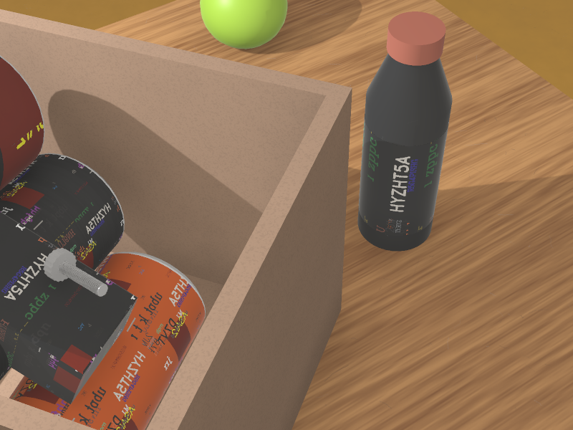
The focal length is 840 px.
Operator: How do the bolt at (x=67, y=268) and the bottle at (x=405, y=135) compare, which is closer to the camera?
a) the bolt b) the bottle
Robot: a
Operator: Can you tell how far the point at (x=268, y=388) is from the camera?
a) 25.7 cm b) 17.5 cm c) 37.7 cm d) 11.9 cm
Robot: c
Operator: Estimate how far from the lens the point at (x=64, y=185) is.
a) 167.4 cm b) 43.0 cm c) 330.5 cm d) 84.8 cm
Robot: b
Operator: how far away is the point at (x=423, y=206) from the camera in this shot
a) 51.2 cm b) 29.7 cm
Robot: a
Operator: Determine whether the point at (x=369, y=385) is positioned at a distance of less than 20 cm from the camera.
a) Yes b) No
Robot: b
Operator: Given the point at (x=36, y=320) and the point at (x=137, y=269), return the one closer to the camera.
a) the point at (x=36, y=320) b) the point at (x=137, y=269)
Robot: a
